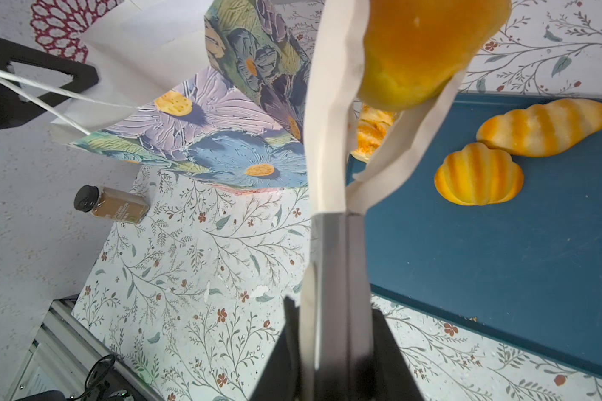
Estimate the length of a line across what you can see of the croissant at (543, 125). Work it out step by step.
Physical size ~ 5.6 cm
Edge pixels: (539, 104), (549, 155)
Size in pixels = sqrt((549 - 539)**2 + (155 - 104)**2) = 52 px
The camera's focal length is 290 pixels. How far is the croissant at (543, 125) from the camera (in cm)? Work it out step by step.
Distance = focal length * physical size / size in pixels = 290 * 5.6 / 52 = 31.2 cm
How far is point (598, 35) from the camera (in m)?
0.366
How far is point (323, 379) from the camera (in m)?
0.064
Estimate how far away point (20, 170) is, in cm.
51.3
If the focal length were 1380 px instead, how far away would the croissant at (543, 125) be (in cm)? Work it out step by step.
Distance = focal length * physical size / size in pixels = 1380 * 5.6 / 52 = 148.6 cm
